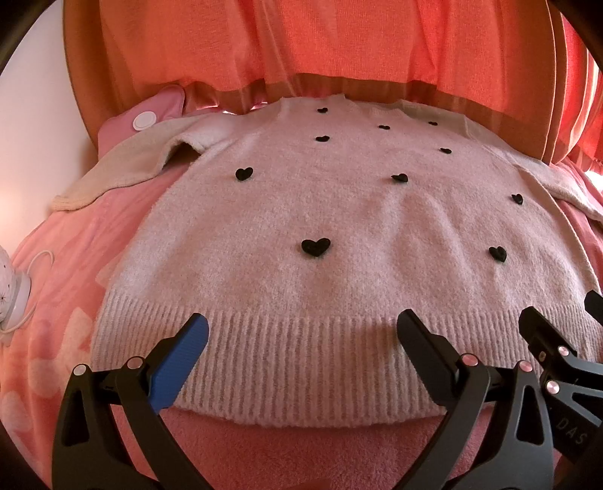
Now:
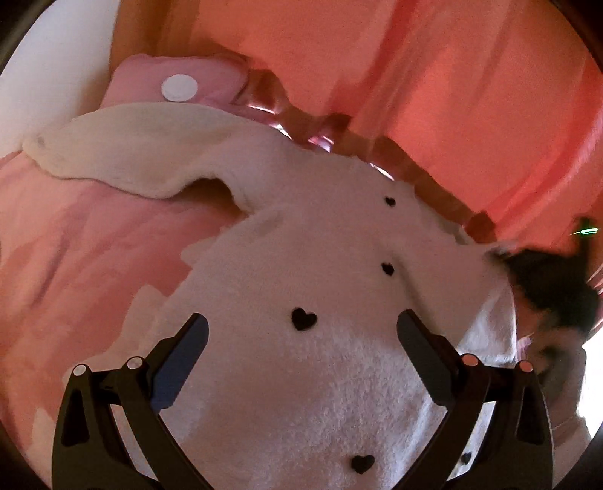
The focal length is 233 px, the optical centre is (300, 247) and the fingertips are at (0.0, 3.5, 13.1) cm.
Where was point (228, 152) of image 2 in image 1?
[185, 129]
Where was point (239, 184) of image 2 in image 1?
[195, 138]
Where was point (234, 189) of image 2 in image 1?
[192, 142]
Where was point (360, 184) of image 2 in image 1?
[294, 111]
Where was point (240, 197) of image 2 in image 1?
[199, 145]
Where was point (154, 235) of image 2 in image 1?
[155, 189]
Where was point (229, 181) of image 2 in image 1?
[187, 139]
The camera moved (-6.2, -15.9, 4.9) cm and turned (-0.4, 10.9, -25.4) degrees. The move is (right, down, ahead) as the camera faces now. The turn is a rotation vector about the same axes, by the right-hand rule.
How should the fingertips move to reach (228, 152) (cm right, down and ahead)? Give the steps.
Match in image 1: (185, 129)
Lens distortion: too large to triangulate
Depth ≈ 24.0 cm
Right of the camera ≈ -8.1 cm
Down from the camera ≈ -10.7 cm
From the fingertips = (right, down, depth) − fingertips = (-8.1, -10.7, 24.0) − (0.0, 3.5, 13.1) = (-8.1, -14.2, 10.9) cm
Would the fingertips close on that exact spot? no
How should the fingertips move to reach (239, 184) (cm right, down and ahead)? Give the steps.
Match in image 1: (195, 138)
Lens distortion: too large to triangulate
Depth ≈ 22.1 cm
Right of the camera ≈ -6.1 cm
Down from the camera ≈ -6.3 cm
From the fingertips = (right, down, depth) − fingertips = (-6.1, -6.3, 22.1) − (0.0, 3.5, 13.1) = (-6.1, -9.8, 9.0) cm
Would the fingertips close on that exact spot? no
